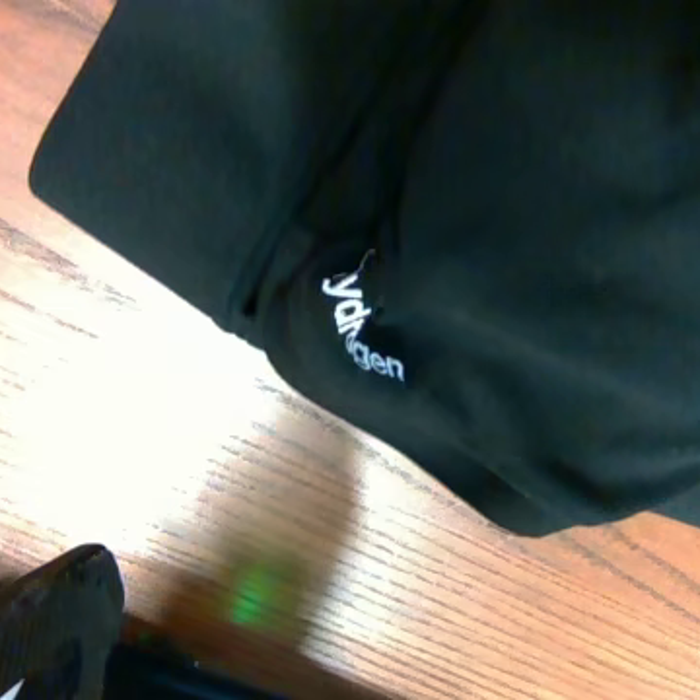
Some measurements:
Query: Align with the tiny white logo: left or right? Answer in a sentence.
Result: Pretty sure it's left.
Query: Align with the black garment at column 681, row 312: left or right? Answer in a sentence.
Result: Pretty sure it's right.
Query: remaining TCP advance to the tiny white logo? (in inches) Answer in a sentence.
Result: It's 4 inches.
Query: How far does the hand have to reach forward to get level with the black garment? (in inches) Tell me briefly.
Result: 5 inches from the fingertips.
